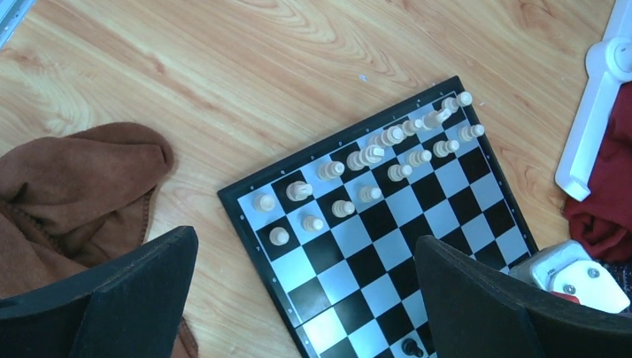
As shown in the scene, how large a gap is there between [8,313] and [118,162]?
0.257 meters

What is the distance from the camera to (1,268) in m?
0.236

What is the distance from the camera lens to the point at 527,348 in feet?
0.235

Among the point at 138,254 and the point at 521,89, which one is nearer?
the point at 138,254

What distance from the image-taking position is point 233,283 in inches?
13.53

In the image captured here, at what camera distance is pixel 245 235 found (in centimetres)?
33.7

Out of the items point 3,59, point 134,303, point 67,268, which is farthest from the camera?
point 3,59

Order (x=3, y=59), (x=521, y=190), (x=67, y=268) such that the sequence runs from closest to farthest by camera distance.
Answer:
(x=67, y=268)
(x=3, y=59)
(x=521, y=190)

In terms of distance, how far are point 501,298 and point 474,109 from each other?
15.42 inches

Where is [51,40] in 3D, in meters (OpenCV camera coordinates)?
(-0.226, -0.118, 0.321)

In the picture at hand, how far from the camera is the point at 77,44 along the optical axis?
0.327 meters

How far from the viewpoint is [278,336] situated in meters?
0.350

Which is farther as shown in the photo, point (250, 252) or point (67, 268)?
point (250, 252)

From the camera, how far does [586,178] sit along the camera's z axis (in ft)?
1.457

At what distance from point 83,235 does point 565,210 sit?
498 millimetres

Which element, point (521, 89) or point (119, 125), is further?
point (521, 89)

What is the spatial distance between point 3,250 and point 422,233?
34.2 cm

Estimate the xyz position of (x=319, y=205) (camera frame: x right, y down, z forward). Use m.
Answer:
(0.002, 0.025, 0.356)

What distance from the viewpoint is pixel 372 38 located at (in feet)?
1.337

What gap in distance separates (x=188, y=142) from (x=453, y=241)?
0.912ft

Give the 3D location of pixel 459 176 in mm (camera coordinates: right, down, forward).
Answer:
(149, -2, 402)

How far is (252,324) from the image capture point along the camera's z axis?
34.5 centimetres

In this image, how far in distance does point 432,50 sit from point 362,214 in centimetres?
20.3
